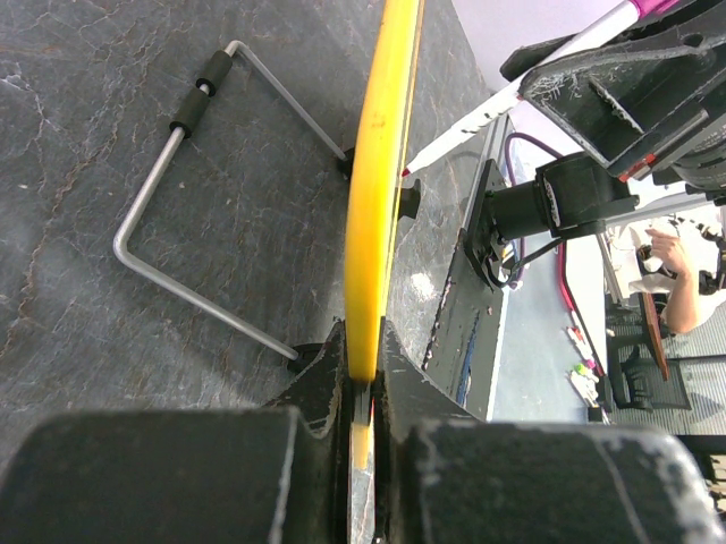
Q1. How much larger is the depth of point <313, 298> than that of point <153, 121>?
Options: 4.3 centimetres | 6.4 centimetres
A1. 6.4 centimetres

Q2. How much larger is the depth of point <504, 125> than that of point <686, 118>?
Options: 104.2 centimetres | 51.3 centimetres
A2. 51.3 centimetres

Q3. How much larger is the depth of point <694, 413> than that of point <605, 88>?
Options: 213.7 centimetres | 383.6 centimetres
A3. 213.7 centimetres

